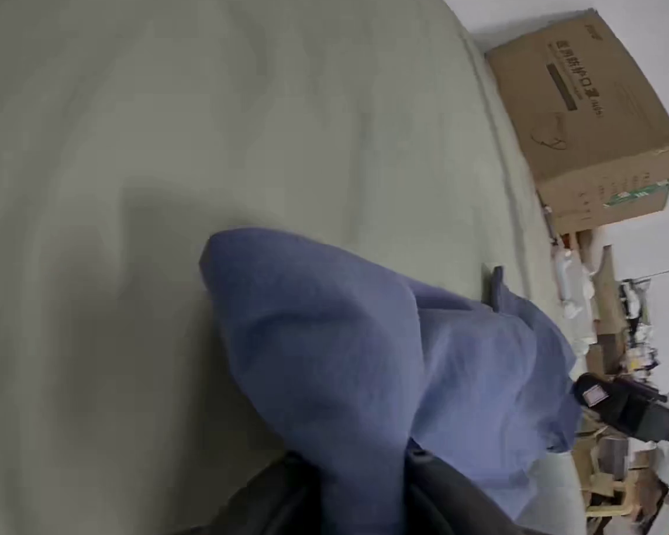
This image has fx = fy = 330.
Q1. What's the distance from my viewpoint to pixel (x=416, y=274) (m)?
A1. It's about 0.202 m away.

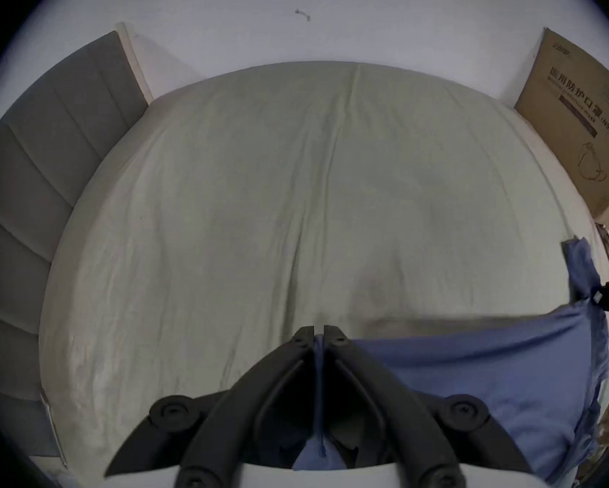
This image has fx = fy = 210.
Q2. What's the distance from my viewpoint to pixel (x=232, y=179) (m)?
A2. It's about 0.234 m away.

